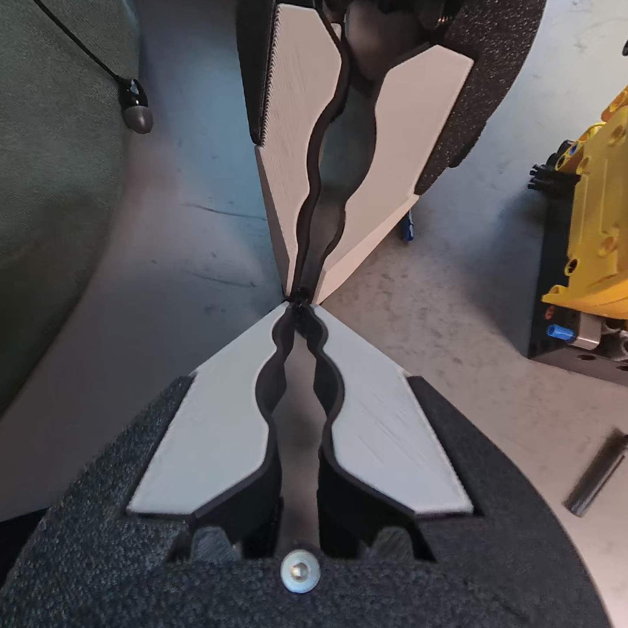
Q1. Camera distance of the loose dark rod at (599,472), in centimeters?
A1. 14.9 cm

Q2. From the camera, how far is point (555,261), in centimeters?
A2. 16.8 cm

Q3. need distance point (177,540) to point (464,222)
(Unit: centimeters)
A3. 18.7 cm

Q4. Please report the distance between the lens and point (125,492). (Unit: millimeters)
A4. 63 mm

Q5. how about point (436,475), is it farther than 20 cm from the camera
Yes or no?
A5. no

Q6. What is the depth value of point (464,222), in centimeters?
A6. 18.9 cm

